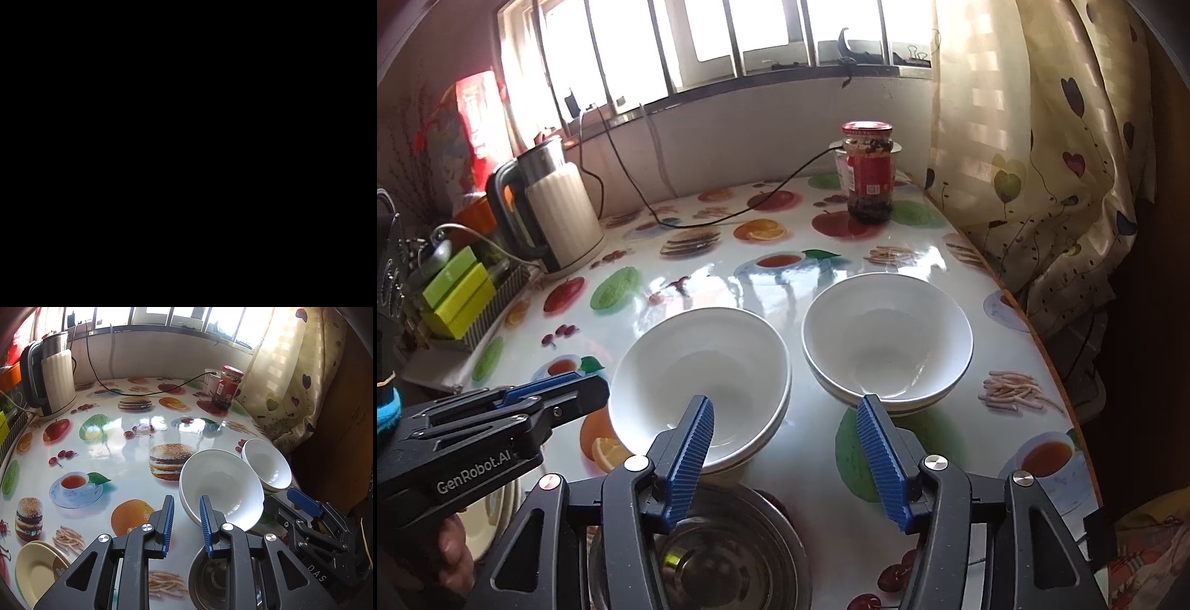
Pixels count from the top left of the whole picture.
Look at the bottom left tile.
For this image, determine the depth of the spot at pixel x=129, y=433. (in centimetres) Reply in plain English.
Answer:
The distance between the lens and the spot at pixel x=129, y=433 is 27.5 cm.
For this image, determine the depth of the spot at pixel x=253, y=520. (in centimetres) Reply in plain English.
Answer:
The distance between the lens and the spot at pixel x=253, y=520 is 14.5 cm.
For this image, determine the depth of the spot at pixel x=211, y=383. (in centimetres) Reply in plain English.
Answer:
The distance between the lens and the spot at pixel x=211, y=383 is 42.2 cm.
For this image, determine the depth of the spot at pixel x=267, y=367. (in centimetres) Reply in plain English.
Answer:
The distance between the lens and the spot at pixel x=267, y=367 is 39.3 cm.
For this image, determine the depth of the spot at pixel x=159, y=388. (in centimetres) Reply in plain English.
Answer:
The distance between the lens and the spot at pixel x=159, y=388 is 43.3 cm.
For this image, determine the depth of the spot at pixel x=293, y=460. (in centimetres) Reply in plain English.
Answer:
The distance between the lens and the spot at pixel x=293, y=460 is 75.2 cm.
